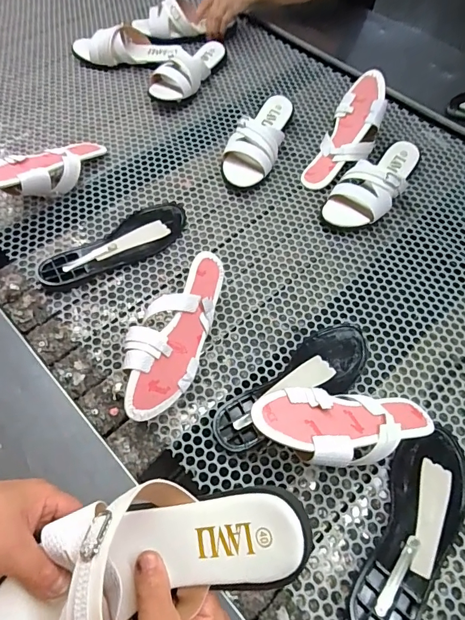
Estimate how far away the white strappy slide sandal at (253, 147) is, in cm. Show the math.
Opposite edges: (275, 95), (237, 187)
Real size ≈ 18.8 cm
Apparent size = √((275 - 237)² + (187 - 95)²) = 100 px
Focal length ≈ 410 px
Depth = focal length · real size / apparent size = 410 · 18.8 / 100 = 77.1 cm
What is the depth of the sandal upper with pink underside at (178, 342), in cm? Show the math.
Opposite edges: (198, 253), (143, 421)
Real size ≈ 23.6 cm
Apparent size = √((198 - 143)² + (421 - 253)²) = 177 px
Depth = focal length · real size / apparent size = 410 · 23.6 / 177 = 54.7 cm
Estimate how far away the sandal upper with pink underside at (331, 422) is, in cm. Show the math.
Opposite edges: (250, 412), (432, 433)
Real size ≈ 21.7 cm
Apparent size = √((432 - 250)² + (433 - 412)²) = 183 px
Depth = focal length · real size / apparent size = 410 · 21.7 / 183 = 48.6 cm
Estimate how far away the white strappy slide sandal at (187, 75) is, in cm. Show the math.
Opposite edges: (151, 98), (225, 47)
Real size ≈ 19.4 cm
Apparent size = √((225 - 151)² + (98 - 47)²) = 90 px
Depth = focal length · real size / apparent size = 410 · 19.4 / 90 = 88.4 cm
